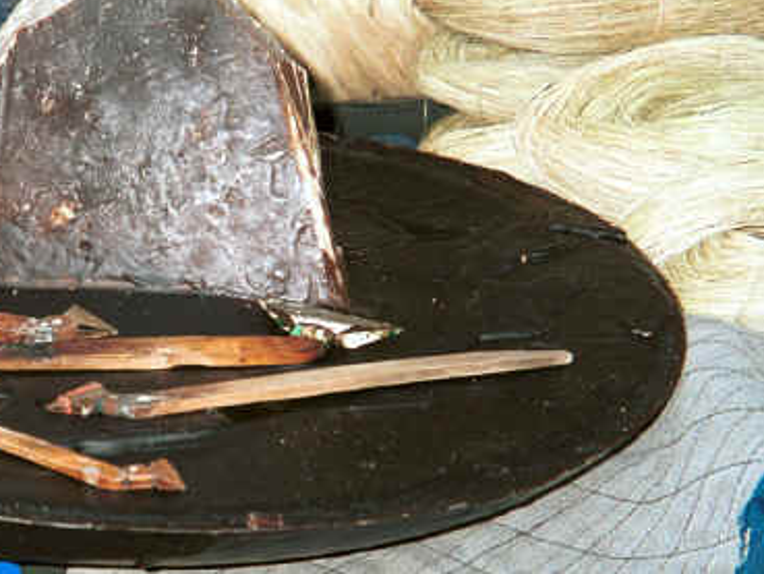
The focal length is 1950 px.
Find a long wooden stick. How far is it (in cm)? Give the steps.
Pixel: (299, 384)
Edges: (46, 409), (568, 355)
Size in the image = √((568 − 46)² + (409 − 355)²) = 525 px
True size ≈ 13.5 cm
Depth = focal length × true size ÷ size in the image = 1950 × 13.5 ÷ 525 = 50.1 cm
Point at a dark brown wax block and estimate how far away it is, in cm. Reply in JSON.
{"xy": [133, 154], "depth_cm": 57.7}
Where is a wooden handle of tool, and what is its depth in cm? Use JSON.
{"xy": [73, 357], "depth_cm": 51.7}
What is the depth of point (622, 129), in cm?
70.9
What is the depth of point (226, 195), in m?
0.569
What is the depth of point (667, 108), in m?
0.723
